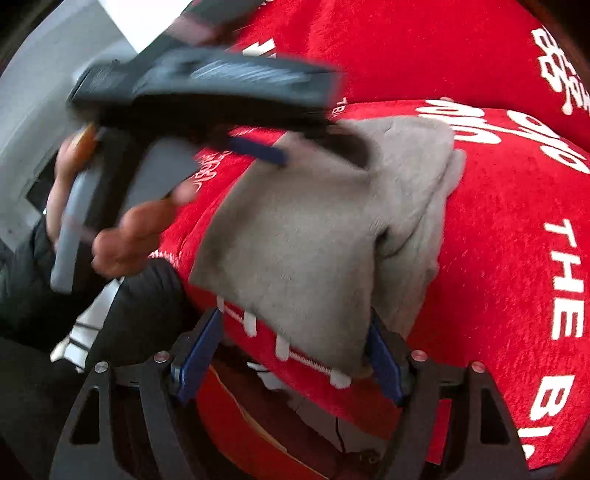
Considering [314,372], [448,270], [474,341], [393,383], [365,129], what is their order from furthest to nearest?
[365,129]
[314,372]
[448,270]
[474,341]
[393,383]

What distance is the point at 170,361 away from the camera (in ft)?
0.23

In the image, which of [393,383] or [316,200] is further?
[316,200]

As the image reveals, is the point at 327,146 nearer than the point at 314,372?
Yes

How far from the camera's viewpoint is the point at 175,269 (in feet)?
1.24

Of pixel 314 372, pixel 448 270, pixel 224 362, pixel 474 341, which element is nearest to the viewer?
pixel 474 341

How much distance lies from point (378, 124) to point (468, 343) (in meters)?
0.23

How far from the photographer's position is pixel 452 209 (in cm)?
15.0

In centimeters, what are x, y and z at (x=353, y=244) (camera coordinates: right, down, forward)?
(3.4, -0.4, 11.9)

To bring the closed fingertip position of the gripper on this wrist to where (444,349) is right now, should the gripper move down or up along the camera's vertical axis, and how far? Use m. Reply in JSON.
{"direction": "down", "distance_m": 0.024}

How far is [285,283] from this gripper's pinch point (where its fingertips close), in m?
0.02

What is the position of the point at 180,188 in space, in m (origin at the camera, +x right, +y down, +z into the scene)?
(-0.058, -0.033, 0.107)

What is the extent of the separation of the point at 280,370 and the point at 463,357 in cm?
16.2

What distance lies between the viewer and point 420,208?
0.12 metres

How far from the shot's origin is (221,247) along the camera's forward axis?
191 mm

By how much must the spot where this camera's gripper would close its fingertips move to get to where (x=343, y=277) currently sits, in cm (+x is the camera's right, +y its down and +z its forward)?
(2.7, -2.3, -1.2)

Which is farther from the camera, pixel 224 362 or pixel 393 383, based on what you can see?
pixel 224 362

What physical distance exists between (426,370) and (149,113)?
14.4cm

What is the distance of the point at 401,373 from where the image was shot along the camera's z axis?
65 mm

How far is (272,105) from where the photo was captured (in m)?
0.07

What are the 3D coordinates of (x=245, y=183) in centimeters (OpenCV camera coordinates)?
(-4.4, -6.8, 21.6)

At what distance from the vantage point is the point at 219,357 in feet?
1.07

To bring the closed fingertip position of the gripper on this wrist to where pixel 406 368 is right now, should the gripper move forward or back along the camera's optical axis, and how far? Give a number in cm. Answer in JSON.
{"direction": "back", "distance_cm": 6.2}

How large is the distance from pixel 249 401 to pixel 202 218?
30.4cm

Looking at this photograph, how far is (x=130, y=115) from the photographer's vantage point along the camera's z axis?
0.06 m

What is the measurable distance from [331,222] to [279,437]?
0.843ft

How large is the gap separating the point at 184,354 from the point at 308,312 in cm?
7.3
